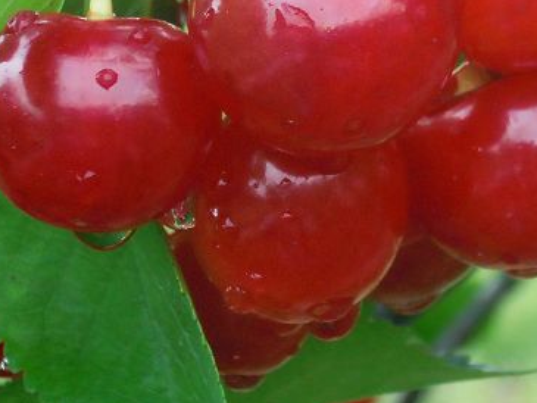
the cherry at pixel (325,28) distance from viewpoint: 16.3 cm
